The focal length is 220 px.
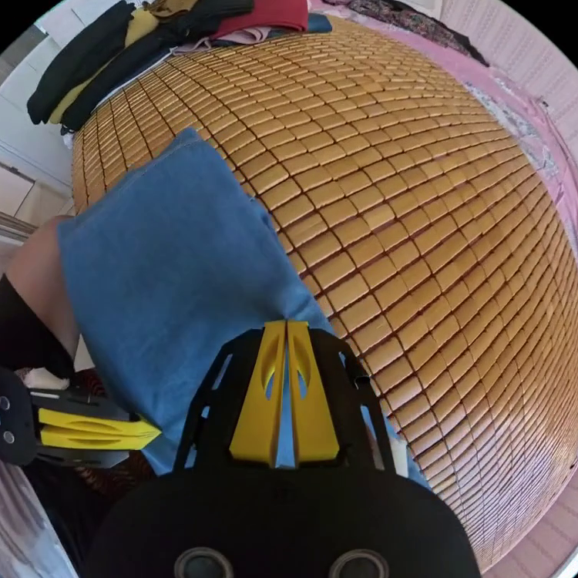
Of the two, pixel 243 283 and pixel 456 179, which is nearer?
pixel 243 283

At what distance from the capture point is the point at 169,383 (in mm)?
181

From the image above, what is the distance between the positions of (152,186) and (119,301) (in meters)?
0.133

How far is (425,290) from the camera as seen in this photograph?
21.0 cm

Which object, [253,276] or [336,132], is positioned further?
[336,132]

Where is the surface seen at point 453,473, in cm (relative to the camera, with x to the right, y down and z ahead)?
(22.4, 23.1, 16.4)

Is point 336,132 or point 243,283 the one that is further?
point 336,132

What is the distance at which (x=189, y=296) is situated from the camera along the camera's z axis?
191mm

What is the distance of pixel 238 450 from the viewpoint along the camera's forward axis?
0.052 meters

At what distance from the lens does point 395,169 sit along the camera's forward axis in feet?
0.762

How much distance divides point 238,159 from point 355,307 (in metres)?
0.214

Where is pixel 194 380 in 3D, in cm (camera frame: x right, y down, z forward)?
(-9.0, 8.4, 18.1)

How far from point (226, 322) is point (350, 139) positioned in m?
0.265

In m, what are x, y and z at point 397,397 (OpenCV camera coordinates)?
(0.114, 0.108, 0.188)

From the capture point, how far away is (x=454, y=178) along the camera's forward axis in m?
0.237

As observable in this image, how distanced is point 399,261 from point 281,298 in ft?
0.434

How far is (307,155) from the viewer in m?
0.233

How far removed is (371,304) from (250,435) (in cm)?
17.8

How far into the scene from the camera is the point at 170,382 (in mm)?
181

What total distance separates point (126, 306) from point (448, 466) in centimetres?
43.3

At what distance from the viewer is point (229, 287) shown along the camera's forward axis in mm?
192
